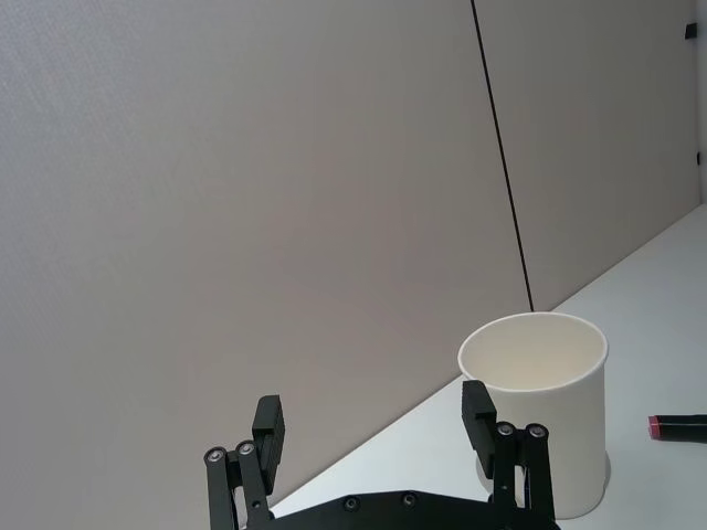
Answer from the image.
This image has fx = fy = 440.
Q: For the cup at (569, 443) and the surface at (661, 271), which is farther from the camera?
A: surface at (661, 271)
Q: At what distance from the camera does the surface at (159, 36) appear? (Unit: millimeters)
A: 272
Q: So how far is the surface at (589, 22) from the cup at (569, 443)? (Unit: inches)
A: 18.7
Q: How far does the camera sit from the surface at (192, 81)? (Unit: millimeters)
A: 285
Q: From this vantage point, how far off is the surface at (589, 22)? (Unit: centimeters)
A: 49.5
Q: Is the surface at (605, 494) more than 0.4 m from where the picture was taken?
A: No.
